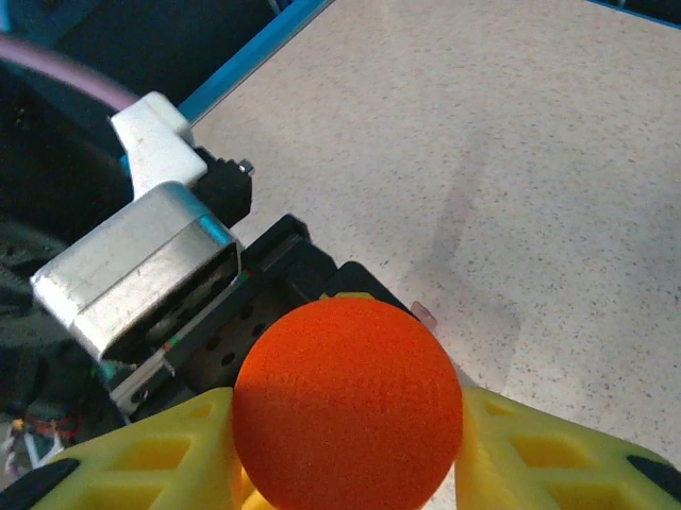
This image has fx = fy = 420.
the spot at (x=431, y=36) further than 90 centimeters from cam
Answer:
No
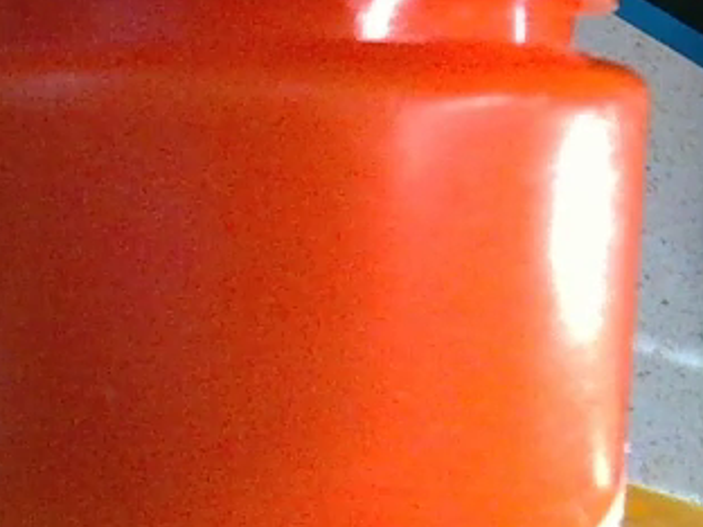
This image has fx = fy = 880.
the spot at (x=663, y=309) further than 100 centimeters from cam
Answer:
No
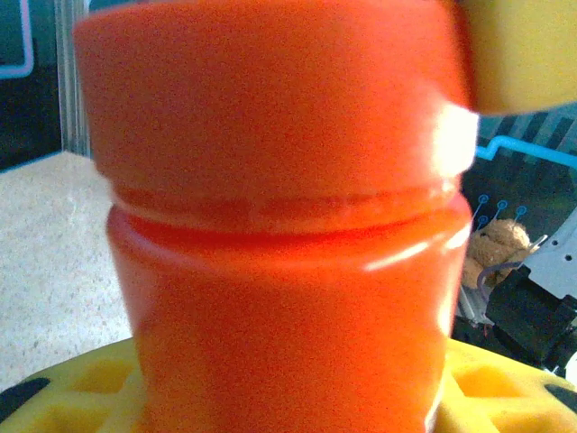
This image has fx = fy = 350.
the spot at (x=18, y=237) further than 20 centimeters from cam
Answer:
Yes
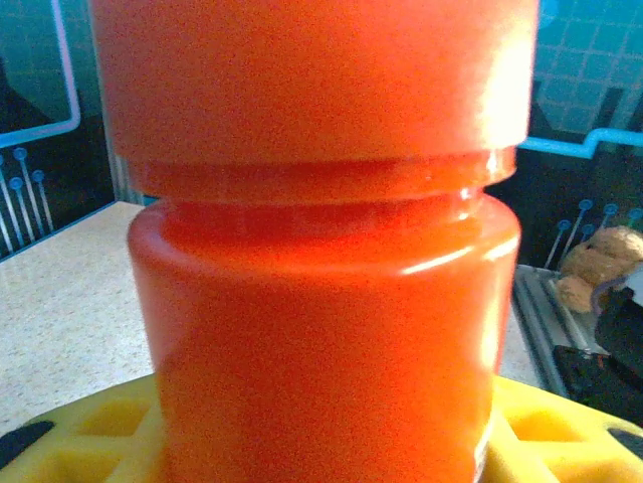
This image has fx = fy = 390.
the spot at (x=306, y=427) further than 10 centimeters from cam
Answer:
No
